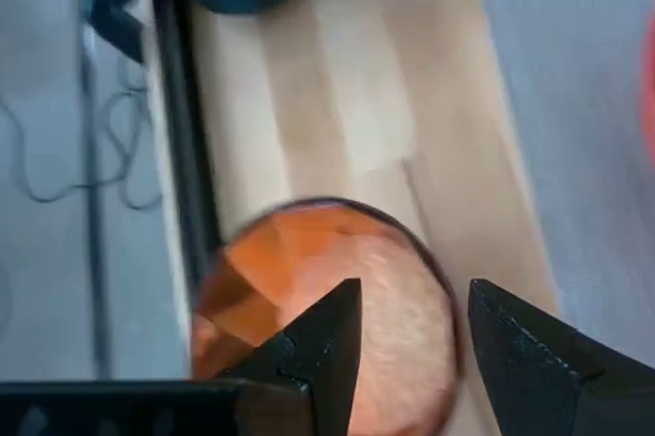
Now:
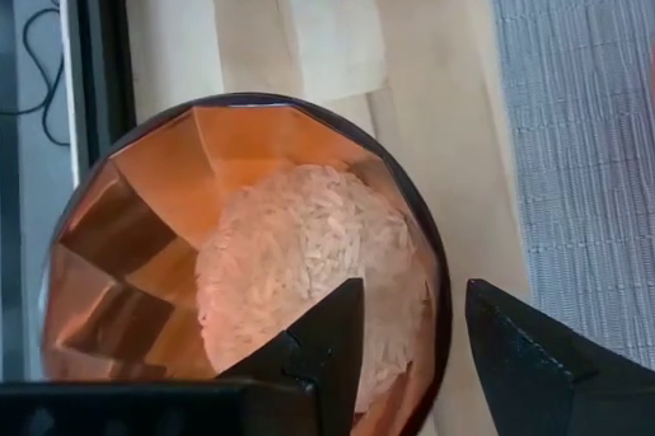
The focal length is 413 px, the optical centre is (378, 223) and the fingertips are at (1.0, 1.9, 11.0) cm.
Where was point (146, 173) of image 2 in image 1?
[243, 257]
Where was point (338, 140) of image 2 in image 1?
[374, 222]
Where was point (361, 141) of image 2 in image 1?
[391, 223]
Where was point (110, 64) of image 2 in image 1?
[197, 164]
